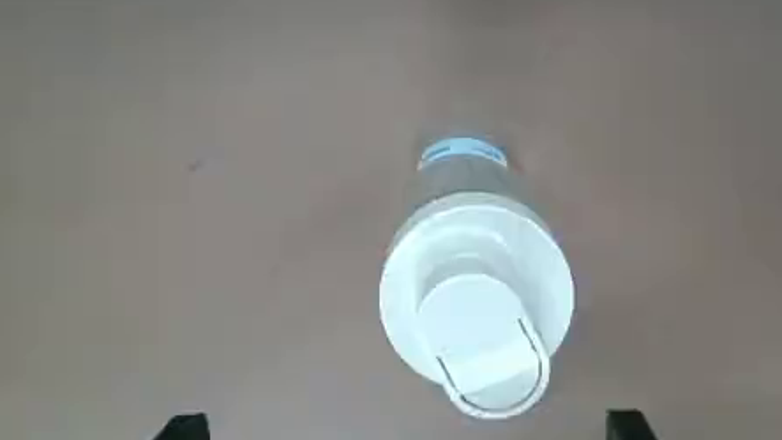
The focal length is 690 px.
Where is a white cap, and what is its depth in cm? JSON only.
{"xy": [475, 285], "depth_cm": 17.1}
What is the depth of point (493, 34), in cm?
41.2
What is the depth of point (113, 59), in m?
0.413
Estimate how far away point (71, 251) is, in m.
0.435
